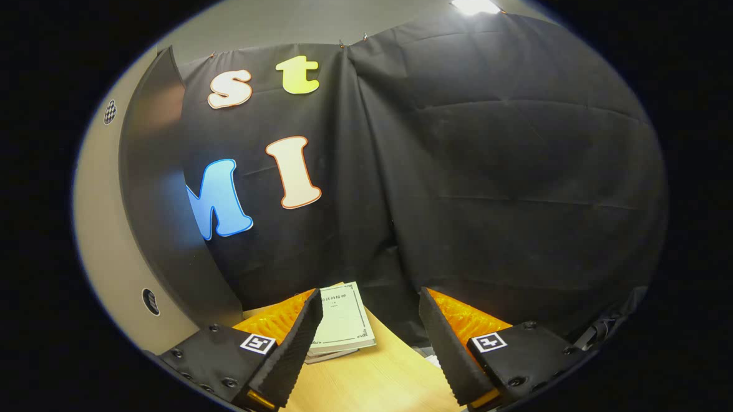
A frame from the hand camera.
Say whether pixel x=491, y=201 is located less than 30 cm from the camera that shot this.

No

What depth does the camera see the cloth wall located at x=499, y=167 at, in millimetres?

The camera is 509 mm from the cloth wall located at x=499, y=167.

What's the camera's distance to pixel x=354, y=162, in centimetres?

That's 78.7 cm.

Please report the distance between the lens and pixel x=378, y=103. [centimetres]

71.9 cm.

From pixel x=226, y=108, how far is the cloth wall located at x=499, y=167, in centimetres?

About 99.0 cm, straight-line.

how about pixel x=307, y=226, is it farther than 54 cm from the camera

Yes

